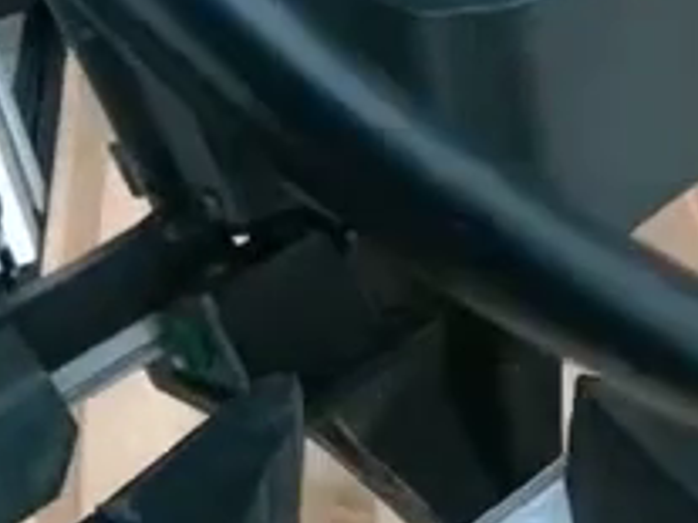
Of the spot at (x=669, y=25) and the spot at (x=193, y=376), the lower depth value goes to the spot at (x=669, y=25).
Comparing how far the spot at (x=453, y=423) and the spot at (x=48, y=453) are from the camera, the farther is the spot at (x=453, y=423).
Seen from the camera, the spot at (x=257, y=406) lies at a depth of ten centimetres.
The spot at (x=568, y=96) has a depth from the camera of ten centimetres.
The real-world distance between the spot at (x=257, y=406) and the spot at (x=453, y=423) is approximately eight centimetres.
